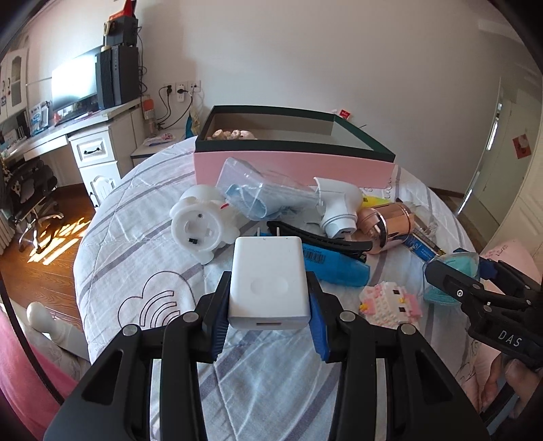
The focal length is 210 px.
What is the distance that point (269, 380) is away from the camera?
0.096m

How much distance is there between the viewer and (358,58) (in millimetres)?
1020

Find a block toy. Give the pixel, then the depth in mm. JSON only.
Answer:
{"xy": [390, 302], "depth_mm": 116}

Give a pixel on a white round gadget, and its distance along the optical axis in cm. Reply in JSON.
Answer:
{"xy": [200, 227], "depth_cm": 14.4}

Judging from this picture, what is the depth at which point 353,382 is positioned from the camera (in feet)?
0.142

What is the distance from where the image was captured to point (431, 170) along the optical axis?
1717mm

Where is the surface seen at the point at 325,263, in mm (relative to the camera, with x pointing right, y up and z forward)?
(45, -31, 153)

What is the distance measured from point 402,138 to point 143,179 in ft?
6.445

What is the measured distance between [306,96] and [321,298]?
1.456 meters

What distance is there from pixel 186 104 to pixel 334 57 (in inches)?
40.99

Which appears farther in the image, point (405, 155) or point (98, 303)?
point (405, 155)

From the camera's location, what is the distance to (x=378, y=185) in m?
0.281

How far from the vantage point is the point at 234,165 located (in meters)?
0.157

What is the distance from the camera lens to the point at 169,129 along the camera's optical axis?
118.4 centimetres

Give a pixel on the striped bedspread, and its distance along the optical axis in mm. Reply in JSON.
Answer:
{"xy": [136, 258], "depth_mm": 151}

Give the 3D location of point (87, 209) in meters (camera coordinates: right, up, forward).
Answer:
(-1.390, 0.108, 1.181)

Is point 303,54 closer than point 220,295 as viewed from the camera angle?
No

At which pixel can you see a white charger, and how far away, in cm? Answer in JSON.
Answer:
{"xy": [268, 268], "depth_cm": 10.5}

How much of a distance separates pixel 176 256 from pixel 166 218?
0.051 m

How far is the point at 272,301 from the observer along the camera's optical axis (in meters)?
0.092

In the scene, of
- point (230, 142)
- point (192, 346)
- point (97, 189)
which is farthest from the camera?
point (97, 189)

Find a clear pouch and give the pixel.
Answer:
(265, 200)

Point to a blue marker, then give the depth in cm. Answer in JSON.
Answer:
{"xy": [336, 268], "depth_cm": 15.0}
